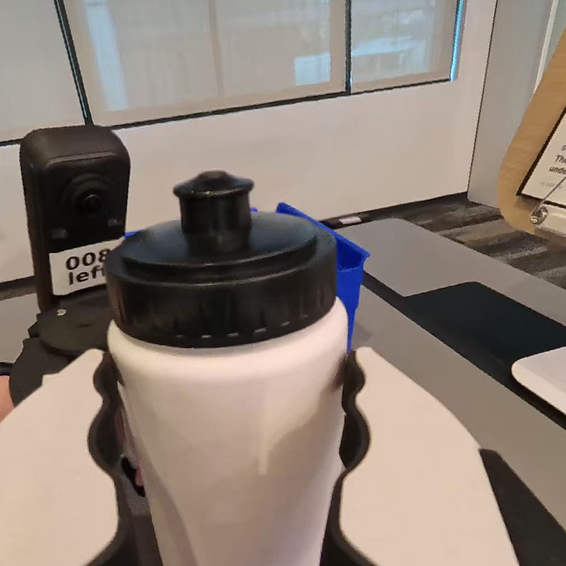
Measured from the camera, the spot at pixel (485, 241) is 287.8 cm away.
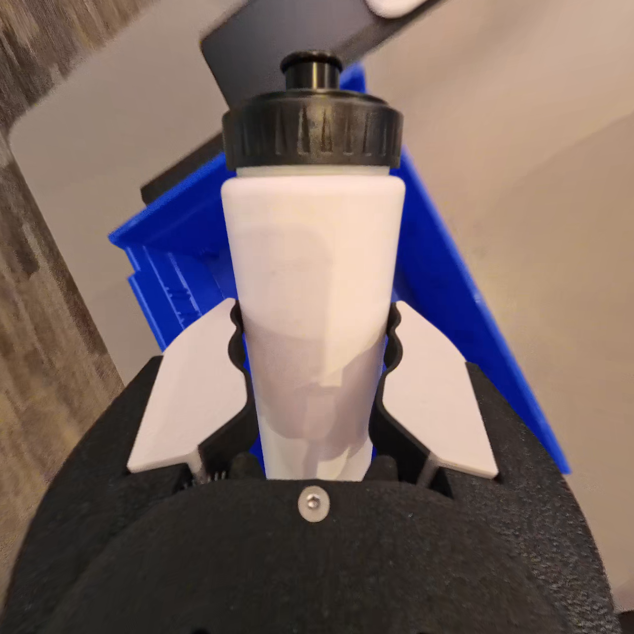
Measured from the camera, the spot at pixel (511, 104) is 23.8 cm away.
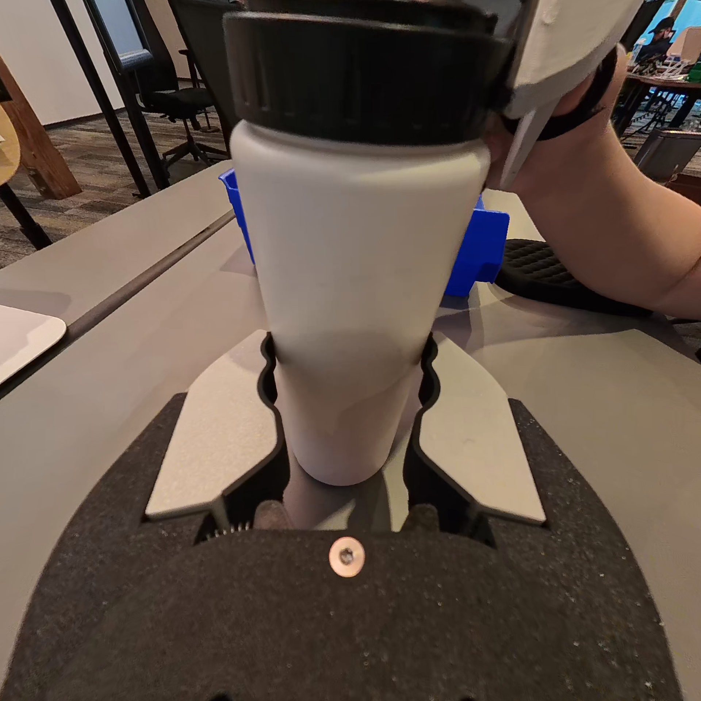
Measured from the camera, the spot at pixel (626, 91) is 345.6 cm away.
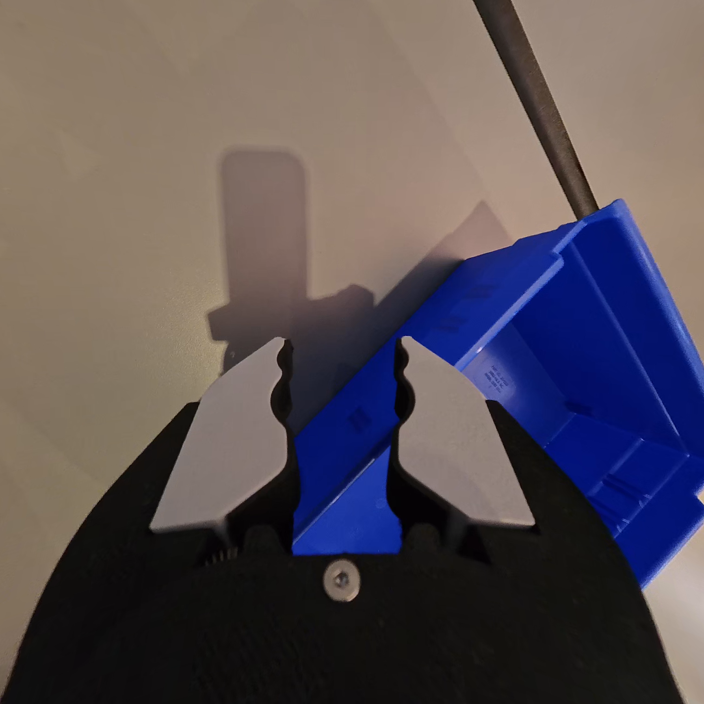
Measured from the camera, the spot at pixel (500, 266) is 17.5 cm away.
